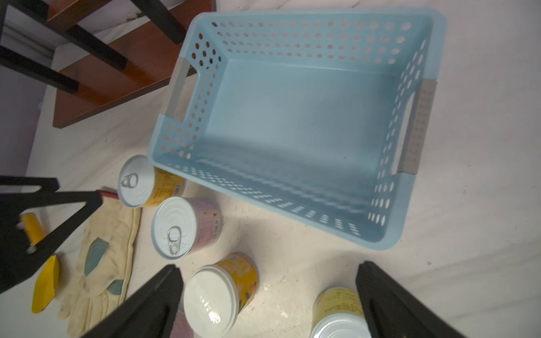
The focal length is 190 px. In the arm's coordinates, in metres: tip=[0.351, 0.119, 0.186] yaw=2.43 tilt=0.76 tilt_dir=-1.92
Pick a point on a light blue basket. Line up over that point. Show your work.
Light blue basket: pixel (288, 135)
Going straight down, the gripper lands at: (309, 236)
Error right in the image ≈ -0.025 m
Error up in the image ≈ 0.134 m
Image right, in the arm's axes = (cos(yaw), sin(yaw)) = (cos(2.43), sin(2.43)) = (-0.757, 0.653)
Image up, in the arm's axes = (-sin(yaw), cos(yaw)) = (-0.653, -0.757)
Move = error right × image right + error up × image up = -0.025 × (-0.757, 0.653) + 0.134 × (-0.653, -0.757) = (-0.069, -0.118) m
Target = tip + move = (0.351, 0.119) + (-0.069, -0.118) = (0.282, 0.001) m
Length of the move = √((-0.069)² + (-0.118)²) = 0.137 m
Lined up before moving (within 0.02 m)? 0.137 ≥ 0.02, so no
